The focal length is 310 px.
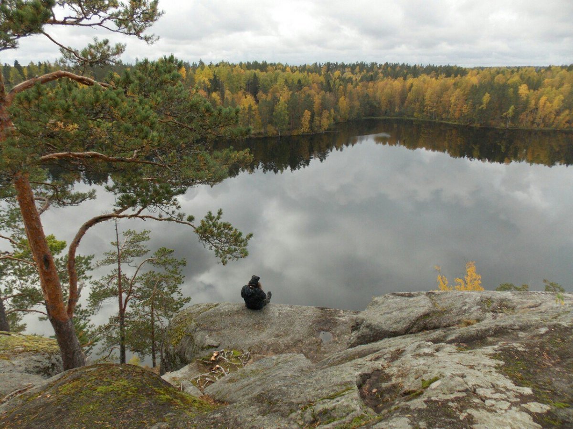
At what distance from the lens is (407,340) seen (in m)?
6.60

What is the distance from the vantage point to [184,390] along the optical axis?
794cm

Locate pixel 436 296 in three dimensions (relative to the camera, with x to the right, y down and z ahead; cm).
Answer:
(434, 237, 911)

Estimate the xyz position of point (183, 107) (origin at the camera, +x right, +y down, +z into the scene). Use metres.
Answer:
(-2.68, -2.79, 8.18)

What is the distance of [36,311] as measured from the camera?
14.0 meters

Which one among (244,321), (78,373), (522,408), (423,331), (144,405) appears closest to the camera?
(522,408)

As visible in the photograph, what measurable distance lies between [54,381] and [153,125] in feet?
18.6

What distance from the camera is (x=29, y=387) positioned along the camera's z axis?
6.79 meters

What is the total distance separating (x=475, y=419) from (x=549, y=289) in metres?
22.4

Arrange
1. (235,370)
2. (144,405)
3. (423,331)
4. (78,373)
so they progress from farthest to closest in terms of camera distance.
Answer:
(235,370) > (423,331) > (78,373) > (144,405)

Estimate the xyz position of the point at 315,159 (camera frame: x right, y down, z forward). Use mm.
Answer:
(6177, -11690, 67188)

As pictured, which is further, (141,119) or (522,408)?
(141,119)

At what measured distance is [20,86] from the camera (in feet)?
23.1

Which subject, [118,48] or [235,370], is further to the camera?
[235,370]

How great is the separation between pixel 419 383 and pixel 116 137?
7331 millimetres

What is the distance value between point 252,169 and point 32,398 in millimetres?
56490

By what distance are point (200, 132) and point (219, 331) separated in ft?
25.7

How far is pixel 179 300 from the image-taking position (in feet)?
58.5

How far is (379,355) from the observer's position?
235 inches

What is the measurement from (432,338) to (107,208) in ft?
140

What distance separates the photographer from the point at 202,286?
90.2 ft

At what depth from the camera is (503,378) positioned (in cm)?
413

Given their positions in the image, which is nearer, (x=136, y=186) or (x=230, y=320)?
(x=136, y=186)
